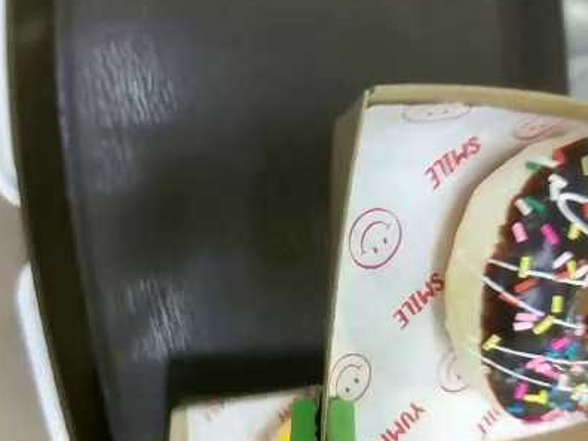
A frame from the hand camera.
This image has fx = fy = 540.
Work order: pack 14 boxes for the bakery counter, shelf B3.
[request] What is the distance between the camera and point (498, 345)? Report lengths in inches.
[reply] Measured from the camera, point (498, 345) is 5.0 inches away.
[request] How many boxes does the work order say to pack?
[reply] 14 boxes
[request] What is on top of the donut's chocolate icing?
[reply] Colorful sprinkles and white drizzle
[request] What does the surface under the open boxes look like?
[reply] Dark and slightly shiny
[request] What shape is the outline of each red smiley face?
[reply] Circle
